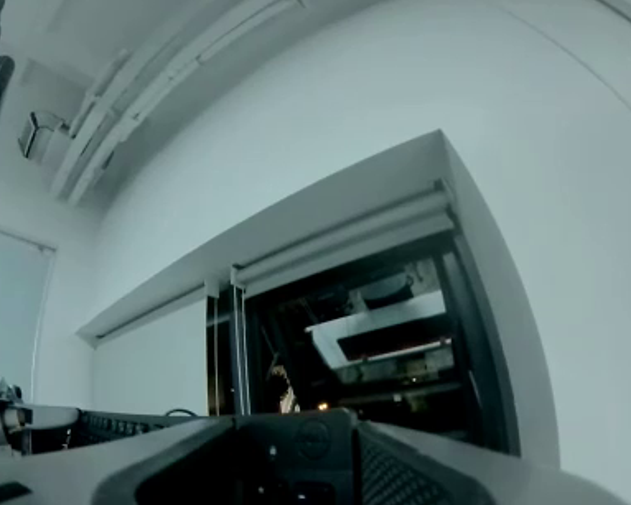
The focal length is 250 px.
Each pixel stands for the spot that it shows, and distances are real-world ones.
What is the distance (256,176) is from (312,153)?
0.617 feet

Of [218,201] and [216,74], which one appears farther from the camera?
[216,74]

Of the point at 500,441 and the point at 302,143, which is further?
the point at 302,143

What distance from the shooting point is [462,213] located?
589 mm

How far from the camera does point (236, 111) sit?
1035 millimetres

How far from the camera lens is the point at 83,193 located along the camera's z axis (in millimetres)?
1448

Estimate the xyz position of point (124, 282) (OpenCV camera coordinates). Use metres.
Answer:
(-0.887, 0.109, 0.966)

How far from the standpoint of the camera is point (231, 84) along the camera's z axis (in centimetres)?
124.8

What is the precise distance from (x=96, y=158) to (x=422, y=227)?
6.314ft

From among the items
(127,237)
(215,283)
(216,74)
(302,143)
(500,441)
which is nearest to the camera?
(500,441)

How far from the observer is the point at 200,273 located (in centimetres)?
87.4

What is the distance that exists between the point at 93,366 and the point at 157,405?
0.975 m

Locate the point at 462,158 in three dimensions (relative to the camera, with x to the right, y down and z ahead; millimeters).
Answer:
(288, -193, 458)

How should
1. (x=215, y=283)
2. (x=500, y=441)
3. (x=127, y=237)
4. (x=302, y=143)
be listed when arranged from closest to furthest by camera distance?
(x=500, y=441) → (x=302, y=143) → (x=215, y=283) → (x=127, y=237)

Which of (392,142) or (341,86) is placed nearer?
(392,142)

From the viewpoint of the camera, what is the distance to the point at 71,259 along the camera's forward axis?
1.359 metres

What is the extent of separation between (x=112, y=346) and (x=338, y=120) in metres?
1.618

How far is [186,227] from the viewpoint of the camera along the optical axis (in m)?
0.825

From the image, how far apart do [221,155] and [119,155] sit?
1468 millimetres

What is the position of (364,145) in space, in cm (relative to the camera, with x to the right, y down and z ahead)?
(11.8, -25.7, 58.5)

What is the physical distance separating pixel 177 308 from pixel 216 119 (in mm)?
911

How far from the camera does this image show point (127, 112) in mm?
1145

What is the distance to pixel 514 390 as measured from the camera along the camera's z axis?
41.3cm
